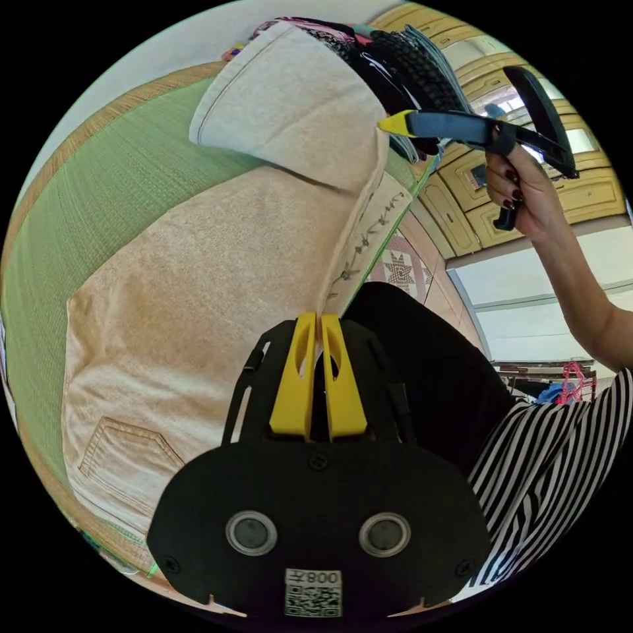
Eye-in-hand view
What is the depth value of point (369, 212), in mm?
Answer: 305 mm.
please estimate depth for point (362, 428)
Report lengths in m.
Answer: 0.061 m.
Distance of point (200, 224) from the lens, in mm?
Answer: 175 mm.
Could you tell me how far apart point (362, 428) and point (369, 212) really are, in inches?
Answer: 14.0 in.
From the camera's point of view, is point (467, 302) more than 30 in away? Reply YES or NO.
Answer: YES.
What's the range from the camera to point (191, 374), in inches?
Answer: 6.4 in.
